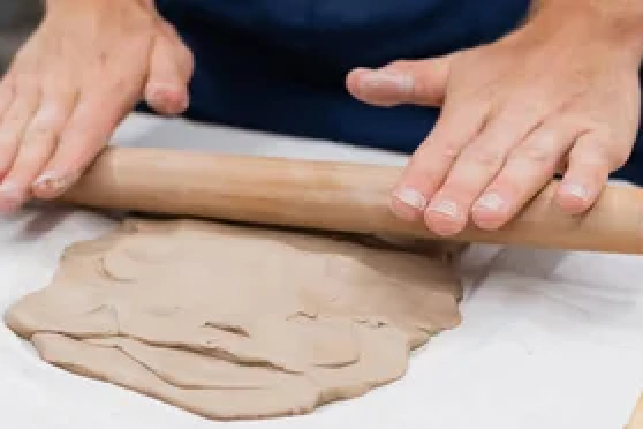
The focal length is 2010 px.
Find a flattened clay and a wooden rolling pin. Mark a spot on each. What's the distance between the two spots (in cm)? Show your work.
Flattened clay: at (236, 317), depth ≈ 109.2 cm
Wooden rolling pin: at (335, 201), depth ≈ 115.5 cm
Offset across the image ≈ 8.5 cm
Depth offset = 115.5 - 109.2 = 6.3 cm
Distance = √(offset across the image² + depth offset²) = √(8.5² + 6.3²) = 10.6 cm
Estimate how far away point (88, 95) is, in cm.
128.5
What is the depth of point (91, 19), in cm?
134.0
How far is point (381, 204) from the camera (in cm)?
114.7
